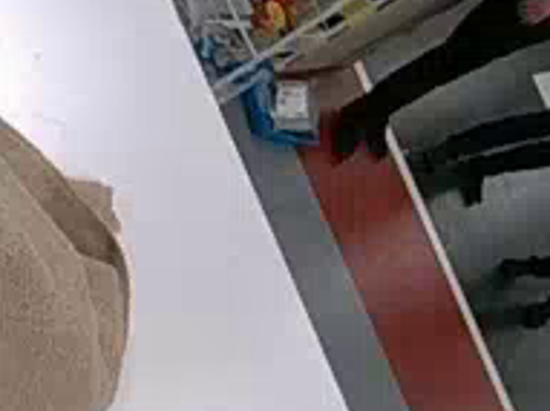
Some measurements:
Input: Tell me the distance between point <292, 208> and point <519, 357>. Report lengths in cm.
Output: 187.3 cm
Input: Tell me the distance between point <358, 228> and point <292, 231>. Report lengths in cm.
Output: 49.0 cm
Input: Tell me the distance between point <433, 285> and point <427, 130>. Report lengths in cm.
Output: 96.4 cm
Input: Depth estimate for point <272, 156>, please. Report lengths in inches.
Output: 91.3 in
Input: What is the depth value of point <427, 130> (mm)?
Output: 3591 mm
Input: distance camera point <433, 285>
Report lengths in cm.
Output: 301.2 cm
